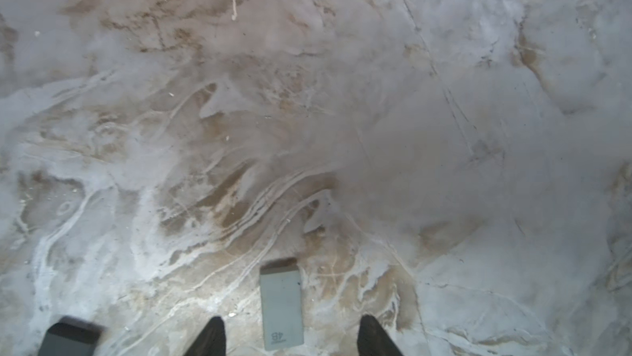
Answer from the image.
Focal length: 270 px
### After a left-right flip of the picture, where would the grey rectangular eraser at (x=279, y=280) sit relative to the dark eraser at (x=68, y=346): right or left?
Left.

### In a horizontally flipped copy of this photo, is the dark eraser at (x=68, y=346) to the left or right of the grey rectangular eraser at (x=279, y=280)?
Right.

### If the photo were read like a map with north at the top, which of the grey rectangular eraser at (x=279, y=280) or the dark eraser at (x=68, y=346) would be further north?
The grey rectangular eraser.

